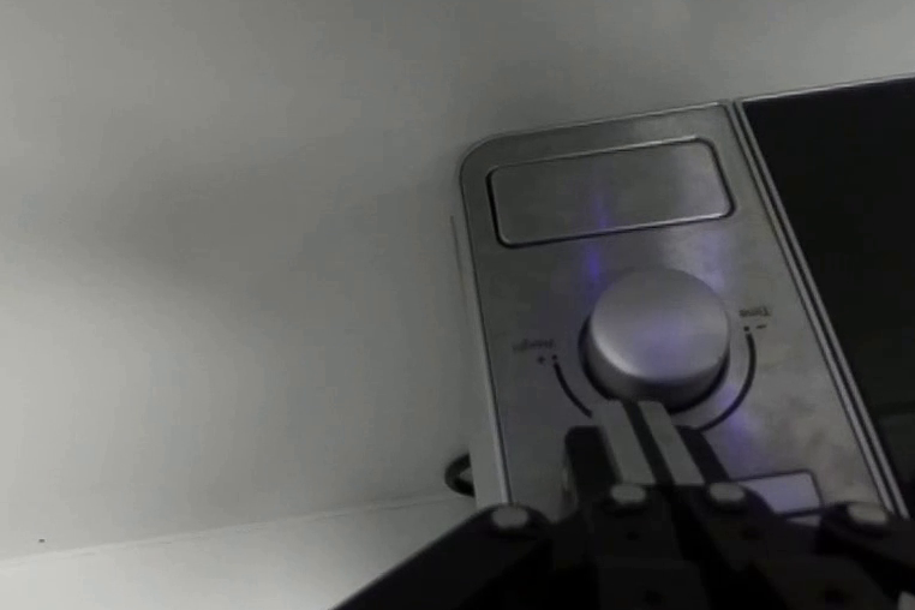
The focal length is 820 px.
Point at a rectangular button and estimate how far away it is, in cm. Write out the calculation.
Pixel: (615, 191)
Endpoints: (494, 208), (721, 176)
Apparent span = sqrt((721 - 494)^2 + (208 - 176)^2) = 229 px
Actual span: about 5.9 cm
Depth = focal length * actual span / apparent span = 820 * 5.9 / 229 = 21.1 cm
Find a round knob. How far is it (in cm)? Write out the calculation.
Pixel: (657, 326)
Endpoints: (588, 321), (728, 351)
Apparent span = sqrt((728 - 588)^2 + (351 - 321)^2) = 143 px
Actual span: about 3.0 cm
Depth = focal length * actual span / apparent span = 820 * 3.0 / 143 = 17.2 cm
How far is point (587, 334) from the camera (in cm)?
18.2
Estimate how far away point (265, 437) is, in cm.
38.8
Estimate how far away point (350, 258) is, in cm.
28.0
